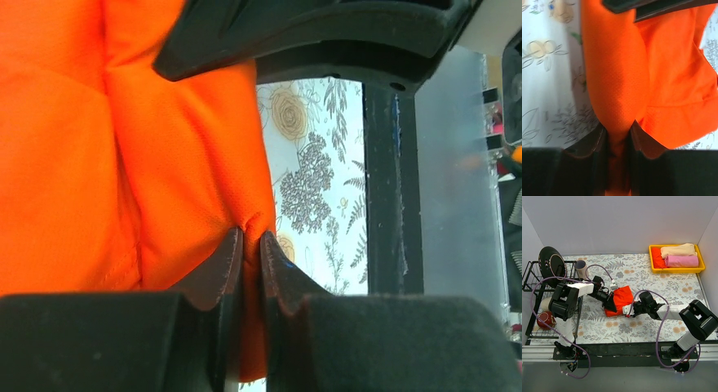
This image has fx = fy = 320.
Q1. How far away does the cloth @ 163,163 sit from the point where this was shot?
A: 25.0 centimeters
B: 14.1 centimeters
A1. B: 14.1 centimeters

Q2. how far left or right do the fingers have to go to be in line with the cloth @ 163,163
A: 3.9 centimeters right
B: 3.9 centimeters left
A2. B: 3.9 centimeters left

